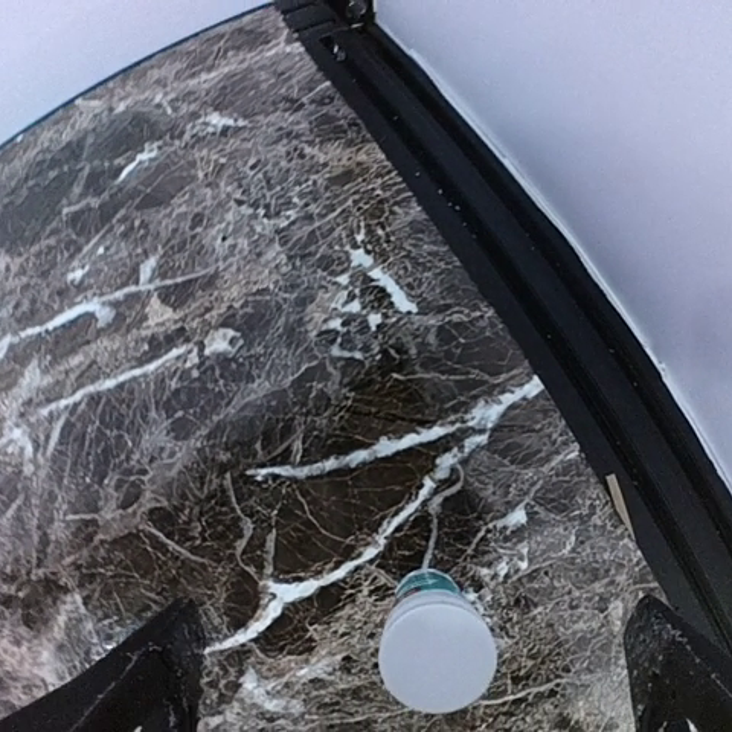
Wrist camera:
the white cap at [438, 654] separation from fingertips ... 0.7 centimetres
